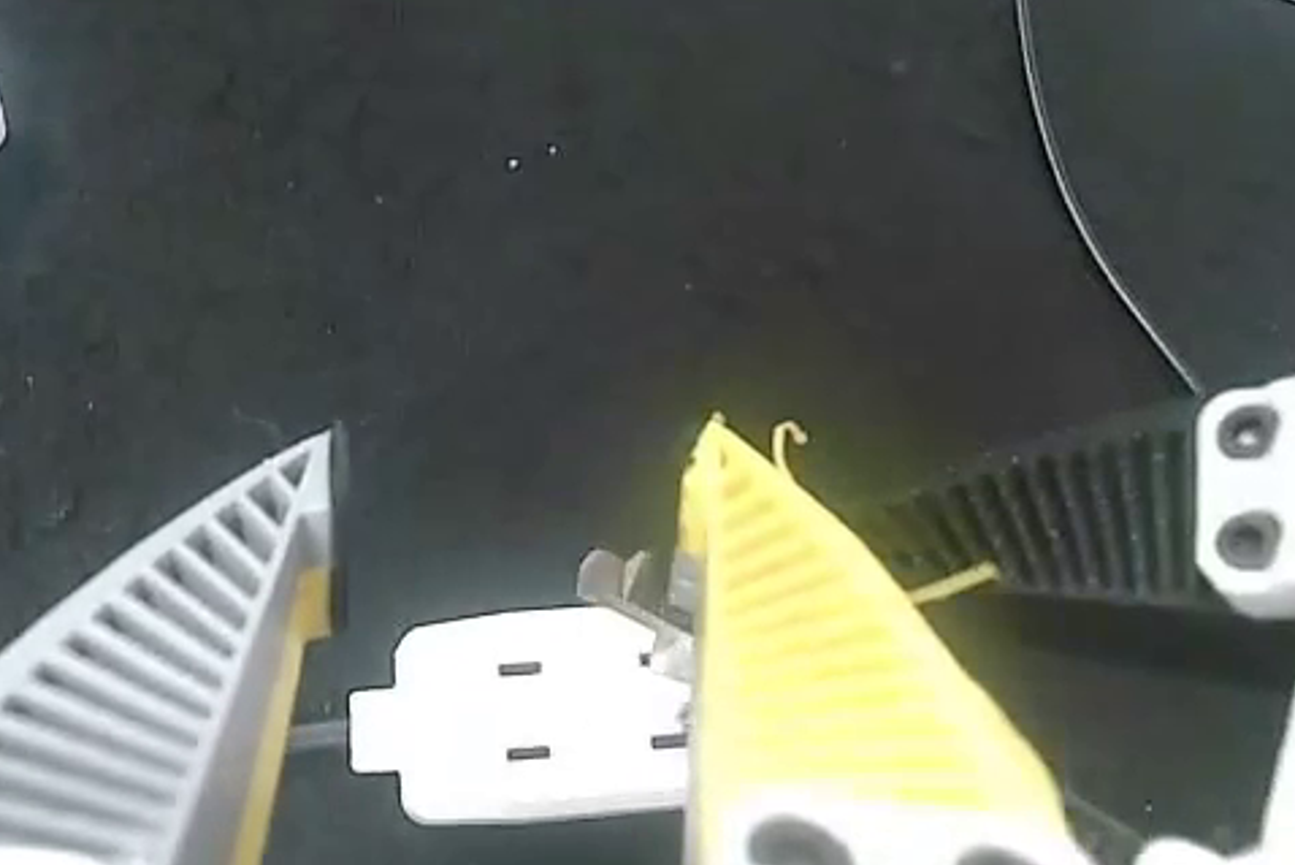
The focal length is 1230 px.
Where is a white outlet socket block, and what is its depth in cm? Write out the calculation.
Pixel: (516, 728)
Opposite edges: (515, 611), (523, 822)
Size in the image = √((523 − 515)² + (822 − 611)²) = 211 px
Actual size ≈ 2.9 cm
Depth = focal length × actual size ÷ size in the image = 1230 × 2.9 ÷ 211 = 16.9 cm
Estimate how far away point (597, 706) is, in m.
0.18
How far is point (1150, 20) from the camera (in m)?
0.30
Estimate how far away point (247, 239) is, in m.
0.23
